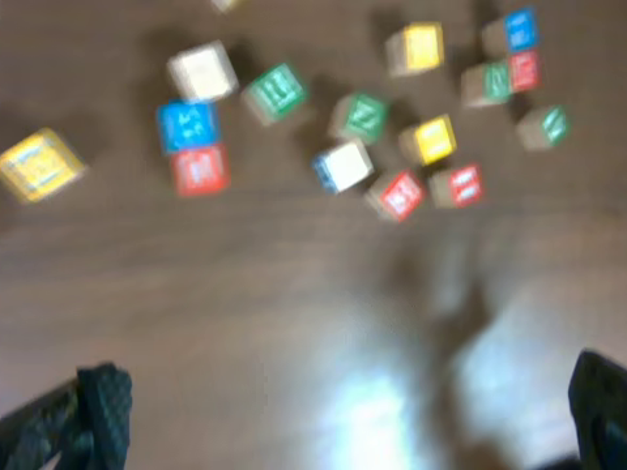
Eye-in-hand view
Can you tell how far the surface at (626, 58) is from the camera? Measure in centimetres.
46.6 cm
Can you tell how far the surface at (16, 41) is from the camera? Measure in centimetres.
28.4 cm
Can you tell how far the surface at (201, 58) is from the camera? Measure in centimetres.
29.2 cm
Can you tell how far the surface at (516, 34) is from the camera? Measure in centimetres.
37.3 cm
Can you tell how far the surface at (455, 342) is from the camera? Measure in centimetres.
43.2 cm
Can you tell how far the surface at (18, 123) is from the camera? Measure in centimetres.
28.9 cm
